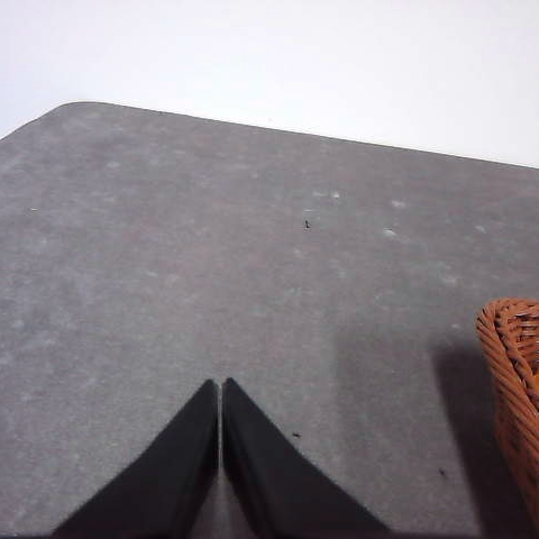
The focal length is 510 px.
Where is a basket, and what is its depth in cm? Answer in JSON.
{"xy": [527, 404], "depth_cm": 21.7}
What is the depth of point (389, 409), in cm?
29.7
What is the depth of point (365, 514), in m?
0.073
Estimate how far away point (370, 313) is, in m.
0.376
